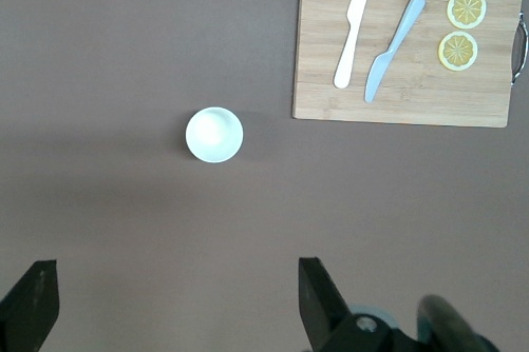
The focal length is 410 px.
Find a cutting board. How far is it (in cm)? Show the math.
Position in the image: (419, 91)
Edges: (298, 37), (511, 48)
Size in pixels = sqrt((511 - 298)^2 + (48 - 37)^2) = 213 px
Real size ≈ 32.9 cm
Distance from the camera = focal length * real size / size in pixels = 410 * 32.9 / 213 = 63.3 cm
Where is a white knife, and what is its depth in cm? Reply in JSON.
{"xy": [415, 6], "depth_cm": 60.2}
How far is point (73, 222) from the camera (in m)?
0.646
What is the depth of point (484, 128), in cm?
63.7
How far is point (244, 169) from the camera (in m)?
0.641
